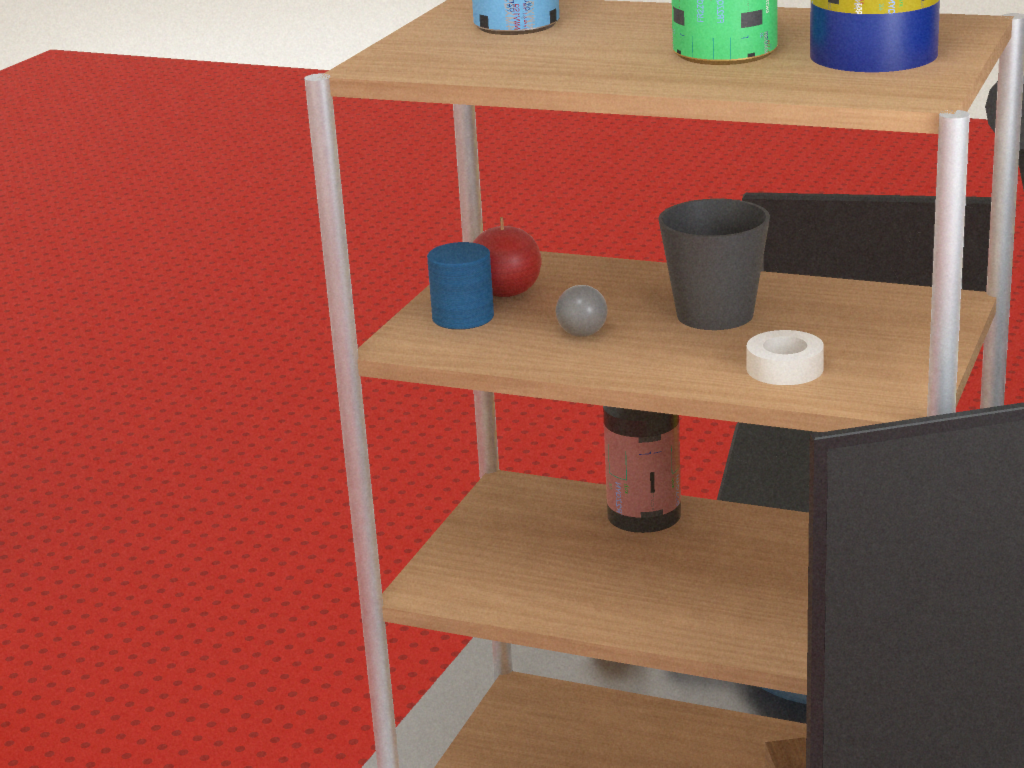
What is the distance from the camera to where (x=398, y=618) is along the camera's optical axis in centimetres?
152.0

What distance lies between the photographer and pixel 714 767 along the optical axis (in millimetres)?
1665

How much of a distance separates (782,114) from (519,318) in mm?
338

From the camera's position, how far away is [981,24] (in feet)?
4.483

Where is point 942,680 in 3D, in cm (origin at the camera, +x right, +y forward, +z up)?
(29.0, 126.4, -20.0)

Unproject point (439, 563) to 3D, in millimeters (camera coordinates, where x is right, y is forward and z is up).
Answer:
(-61, 1580, -151)

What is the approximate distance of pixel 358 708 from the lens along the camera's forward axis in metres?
3.228

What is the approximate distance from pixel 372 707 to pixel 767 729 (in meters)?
0.383

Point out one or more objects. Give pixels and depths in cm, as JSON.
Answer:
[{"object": "ball", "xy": [581, 310], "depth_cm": 141.9}, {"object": "cylinder", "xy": [460, 285], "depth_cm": 145.3}]

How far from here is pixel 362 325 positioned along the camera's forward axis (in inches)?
187.49

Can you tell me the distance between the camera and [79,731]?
10.543 feet

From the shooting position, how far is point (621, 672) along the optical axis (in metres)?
1.832

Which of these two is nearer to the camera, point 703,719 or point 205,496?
point 703,719

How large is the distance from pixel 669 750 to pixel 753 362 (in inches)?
19.09

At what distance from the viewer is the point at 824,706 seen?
49.32 inches

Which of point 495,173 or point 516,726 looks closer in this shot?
point 516,726

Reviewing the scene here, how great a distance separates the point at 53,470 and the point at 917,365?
3056 millimetres
